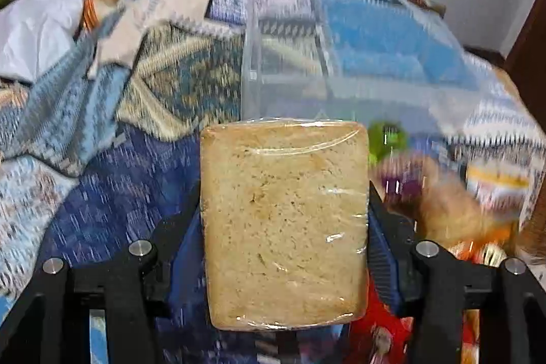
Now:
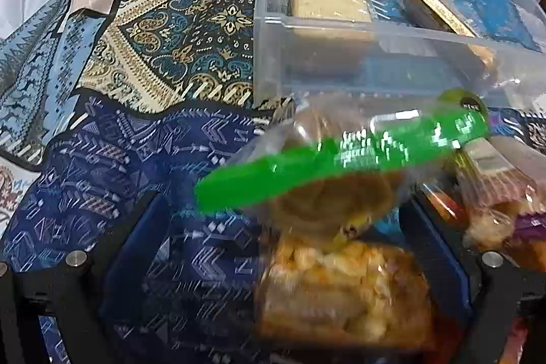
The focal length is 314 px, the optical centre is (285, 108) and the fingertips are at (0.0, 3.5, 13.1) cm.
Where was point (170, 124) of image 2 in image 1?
[183, 146]
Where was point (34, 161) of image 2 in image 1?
[72, 172]
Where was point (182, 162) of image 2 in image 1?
[192, 172]
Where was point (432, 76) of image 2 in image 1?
[373, 112]
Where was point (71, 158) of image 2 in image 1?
[116, 164]
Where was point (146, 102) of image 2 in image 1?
[164, 131]
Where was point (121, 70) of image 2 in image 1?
[145, 108]
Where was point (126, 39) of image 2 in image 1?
[147, 87]
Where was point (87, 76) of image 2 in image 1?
[122, 110]
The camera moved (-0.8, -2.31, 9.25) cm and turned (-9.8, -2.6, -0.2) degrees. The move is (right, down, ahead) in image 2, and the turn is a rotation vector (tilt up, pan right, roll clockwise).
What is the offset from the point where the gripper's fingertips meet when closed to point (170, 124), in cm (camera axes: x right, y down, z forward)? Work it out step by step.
Match in image 1: (183, 146)
Lens distortion: small
Corrected for the turn = (183, 146) rotated by (9.8, 2.6, 0.2) degrees = (199, 92)
Disparity in y = 92 − 124 = -32 px
Pixels from centre = 92 − 108 = -16 px
Depth = (focal length × move down − pixels from centre × move ahead) ÷ disparity = (314 × (-2.31) − (-16) × 9.25) ÷ (-32) = (-725.34 − (-148)) ÷ (-32) = -577.34 ÷ (-32) = 18.0 cm
Right of the camera ≈ -7.0 cm
Down from the camera ≈ 1.0 cm
From the fingertips = (right, down, depth) − fingertips = (-7.0, 1.0, 18.0) − (0.0, 3.5, 13.1) = (-7.0, -2.5, 4.9) cm
If I closed now, would that point be between the fingertips? no
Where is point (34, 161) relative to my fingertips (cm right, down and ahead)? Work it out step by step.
Match in image 1: (72, 172)
Lens distortion: too large to triangulate
Depth by eye ≈ 18.3 cm
Right of the camera ≈ -19.6 cm
Down from the camera ≈ 4.2 cm
From the fingertips = (right, down, depth) − fingertips = (-19.6, 4.2, 18.3) − (0.0, 3.5, 13.1) = (-19.6, 0.7, 5.2) cm
If I closed now, would that point be between the fingertips? no
